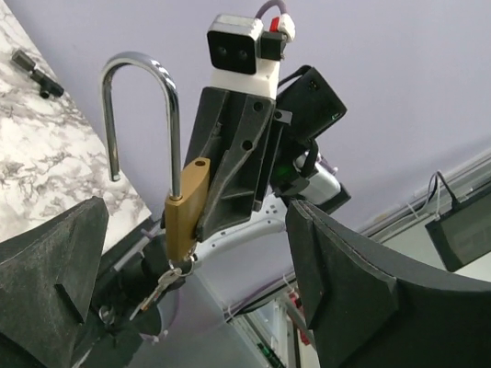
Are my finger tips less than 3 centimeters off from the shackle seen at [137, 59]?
Nope.

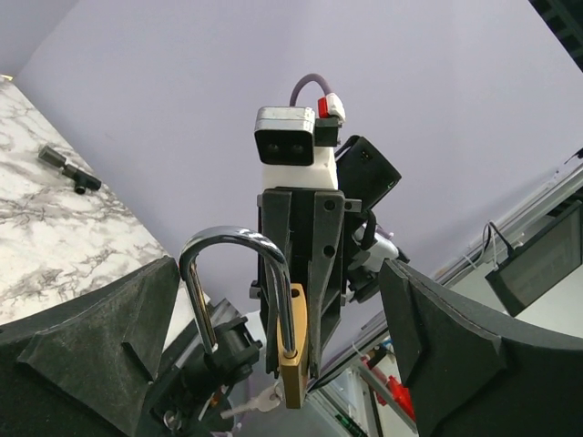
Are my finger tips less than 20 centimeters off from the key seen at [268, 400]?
Yep.

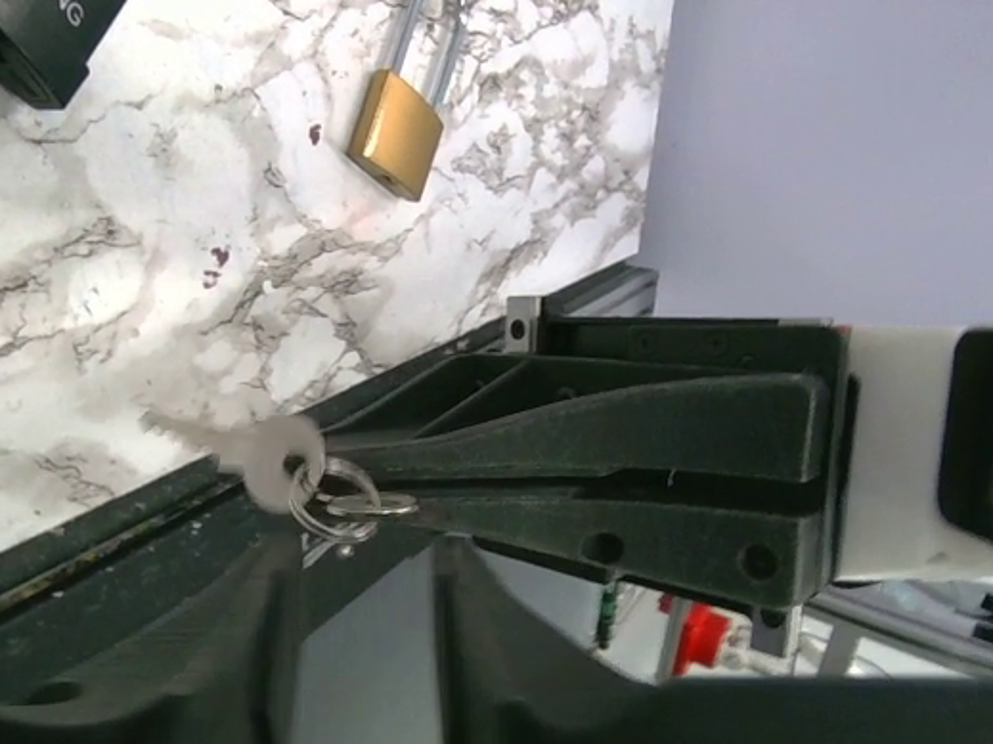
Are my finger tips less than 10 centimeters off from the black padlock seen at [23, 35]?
Nope.

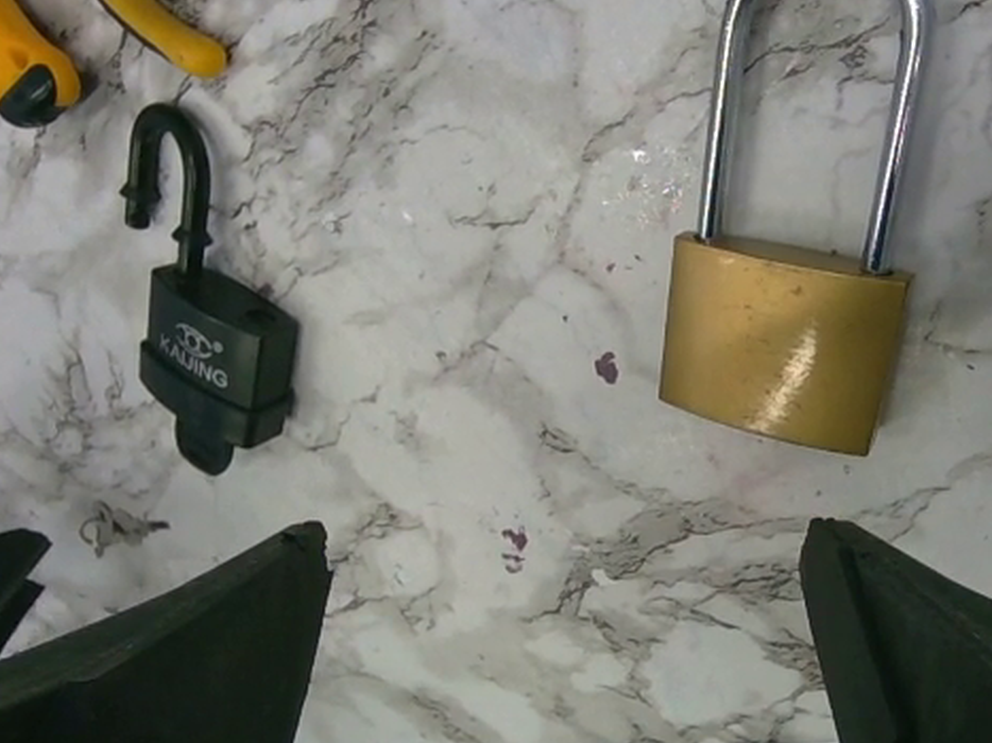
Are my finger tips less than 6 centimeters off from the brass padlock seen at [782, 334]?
Nope.

